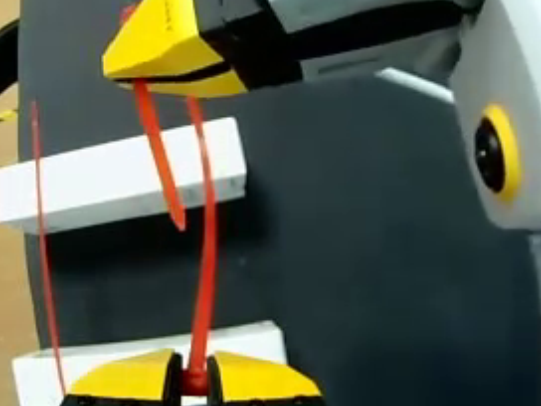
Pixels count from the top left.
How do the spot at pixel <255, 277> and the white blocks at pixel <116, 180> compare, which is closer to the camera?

The white blocks at pixel <116, 180>

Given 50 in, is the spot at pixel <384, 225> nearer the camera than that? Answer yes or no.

Yes

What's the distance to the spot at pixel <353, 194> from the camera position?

535 mm

